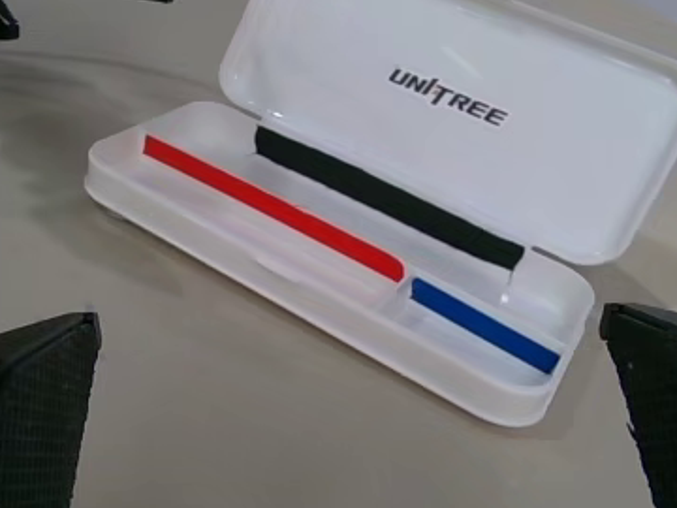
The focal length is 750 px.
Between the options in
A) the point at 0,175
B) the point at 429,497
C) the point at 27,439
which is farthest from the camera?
the point at 0,175

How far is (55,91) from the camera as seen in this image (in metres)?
0.37

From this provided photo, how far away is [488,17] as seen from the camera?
321 mm

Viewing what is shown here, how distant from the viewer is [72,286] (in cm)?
25.8

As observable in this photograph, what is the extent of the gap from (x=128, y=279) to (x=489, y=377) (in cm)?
13.2

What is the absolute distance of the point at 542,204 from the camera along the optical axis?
315 millimetres

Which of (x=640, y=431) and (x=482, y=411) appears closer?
(x=640, y=431)

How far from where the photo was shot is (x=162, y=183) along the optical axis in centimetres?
29.5

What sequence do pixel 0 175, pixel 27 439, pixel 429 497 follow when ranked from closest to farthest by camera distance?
pixel 27 439
pixel 429 497
pixel 0 175

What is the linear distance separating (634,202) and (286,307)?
0.15 m

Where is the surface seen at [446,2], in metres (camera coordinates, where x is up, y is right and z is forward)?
(0.108, 0.046, 0.327)

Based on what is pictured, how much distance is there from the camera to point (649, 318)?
94 millimetres

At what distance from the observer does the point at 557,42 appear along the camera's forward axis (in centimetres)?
31.1

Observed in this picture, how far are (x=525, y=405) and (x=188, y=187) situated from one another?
153 mm

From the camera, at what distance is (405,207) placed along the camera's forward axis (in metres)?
0.33

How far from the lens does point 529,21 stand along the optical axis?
1.033ft

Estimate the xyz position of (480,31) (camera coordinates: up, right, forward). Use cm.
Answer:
(9.4, 6.0, 32.3)

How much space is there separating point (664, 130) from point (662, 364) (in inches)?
9.32

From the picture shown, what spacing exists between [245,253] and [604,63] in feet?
0.54

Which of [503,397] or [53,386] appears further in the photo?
[503,397]

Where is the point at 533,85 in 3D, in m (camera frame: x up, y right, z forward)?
(0.070, 0.080, 0.316)

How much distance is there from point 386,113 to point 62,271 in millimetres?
157

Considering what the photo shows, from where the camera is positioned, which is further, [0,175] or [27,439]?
[0,175]
